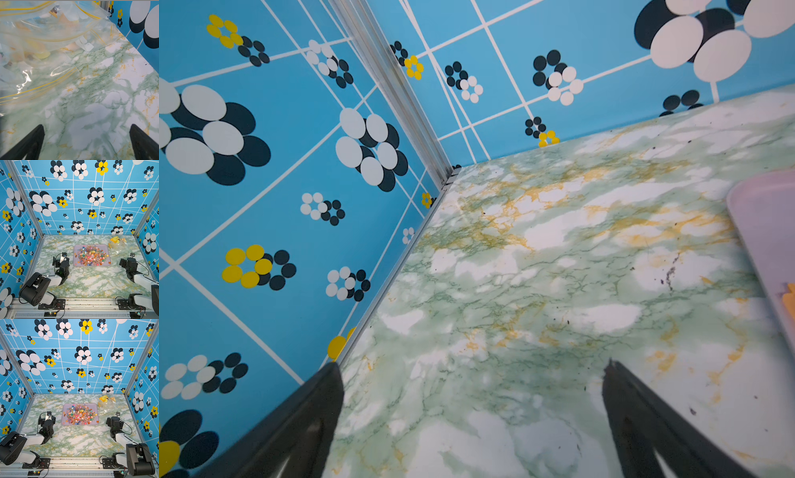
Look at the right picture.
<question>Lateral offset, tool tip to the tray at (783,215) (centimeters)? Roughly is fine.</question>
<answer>right: 25 cm</answer>
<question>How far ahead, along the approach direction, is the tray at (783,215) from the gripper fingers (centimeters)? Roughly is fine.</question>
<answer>13 cm</answer>
